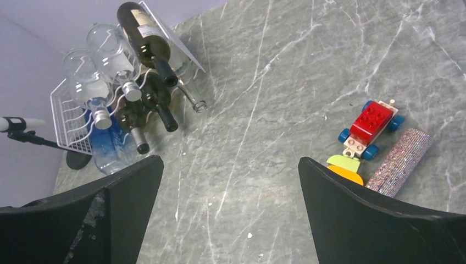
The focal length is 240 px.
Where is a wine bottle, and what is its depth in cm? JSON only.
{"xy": [156, 97], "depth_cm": 59.6}
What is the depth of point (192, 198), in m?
0.524
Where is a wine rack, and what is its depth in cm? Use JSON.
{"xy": [70, 124], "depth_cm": 63.9}
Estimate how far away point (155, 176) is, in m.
0.142
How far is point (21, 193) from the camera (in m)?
0.715
